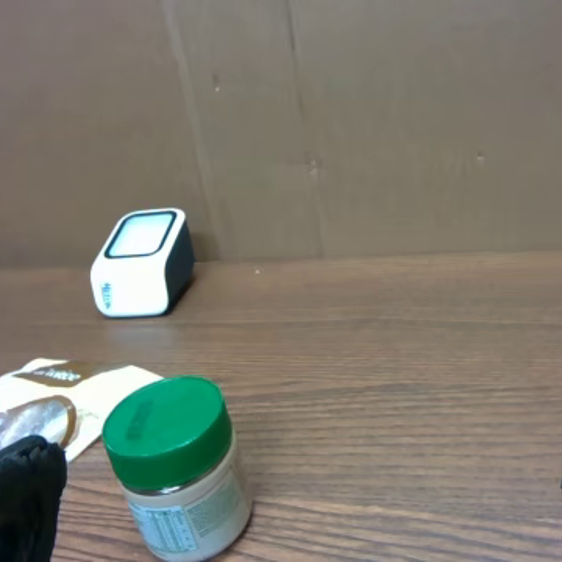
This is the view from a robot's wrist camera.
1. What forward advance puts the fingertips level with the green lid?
134 mm.
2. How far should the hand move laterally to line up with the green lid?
83 mm left.
